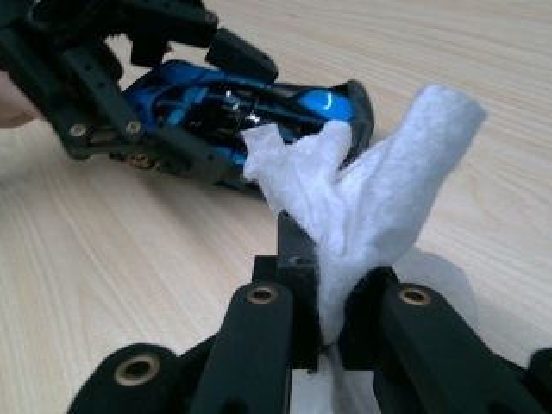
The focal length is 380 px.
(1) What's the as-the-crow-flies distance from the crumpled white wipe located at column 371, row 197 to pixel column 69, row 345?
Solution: about 7 inches
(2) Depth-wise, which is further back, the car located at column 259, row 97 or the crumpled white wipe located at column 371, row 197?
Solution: the car
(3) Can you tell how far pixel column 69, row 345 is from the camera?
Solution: about 7 inches
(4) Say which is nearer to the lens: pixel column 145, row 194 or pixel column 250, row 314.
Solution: pixel column 250, row 314
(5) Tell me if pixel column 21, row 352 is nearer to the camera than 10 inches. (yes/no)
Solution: yes
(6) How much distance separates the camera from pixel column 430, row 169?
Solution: about 3 inches
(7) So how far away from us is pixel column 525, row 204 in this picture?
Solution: about 7 inches
